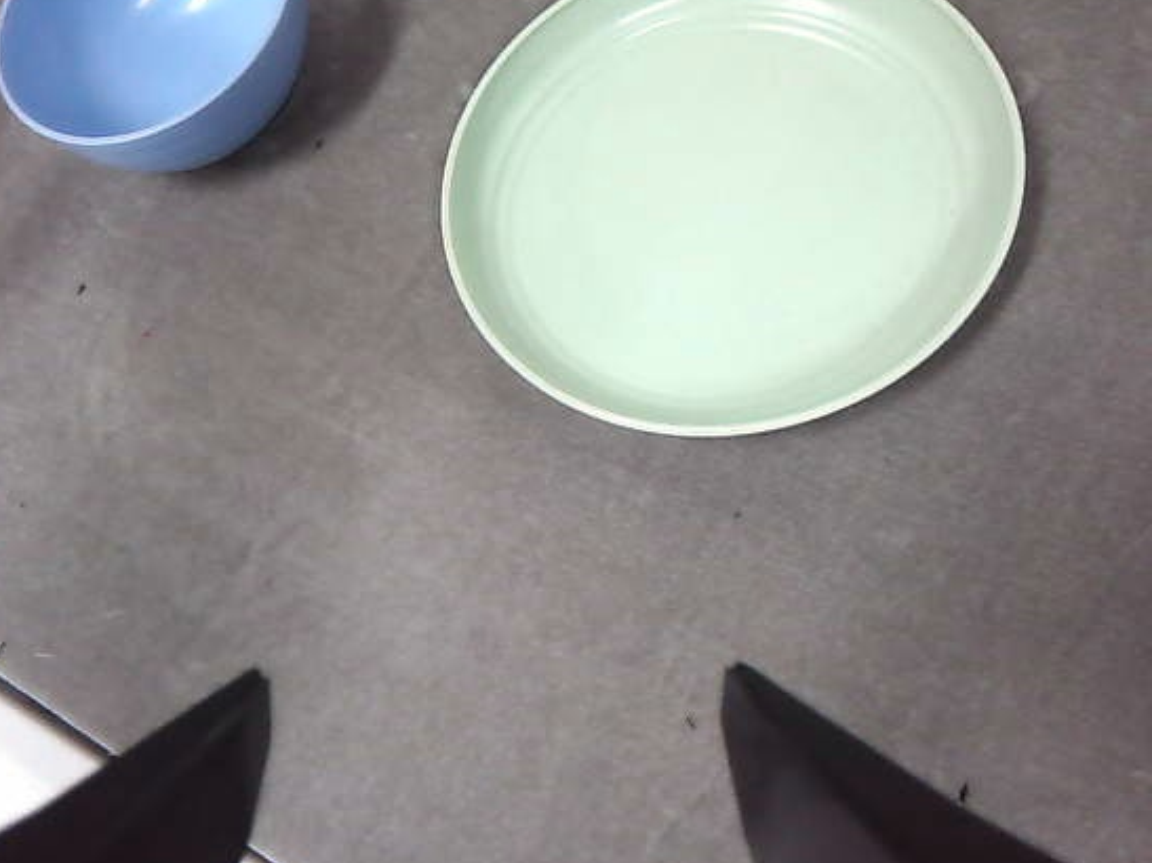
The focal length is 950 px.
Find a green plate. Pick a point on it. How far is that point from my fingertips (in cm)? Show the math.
Where the fingertips would meet: at (502, 698), depth: about 12.3 cm
Green plate: at (733, 194), depth: about 35.9 cm
Forward = object depth - fingertip depth = 35.9 - 12.3 = 23.6 cm
Right of the fingertips: about 8.9 cm
Down from the fingertips: about -13.4 cm
Distance = sqrt(forward^2 + right^2 + down^2) = sqrt(23.6^2 + 8.9^2 + (-13.4)^2) = 28.6 cm
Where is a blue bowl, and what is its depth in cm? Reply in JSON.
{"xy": [152, 68], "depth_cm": 43.7}
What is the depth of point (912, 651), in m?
0.30
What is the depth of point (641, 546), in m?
0.33
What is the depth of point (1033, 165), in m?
0.34
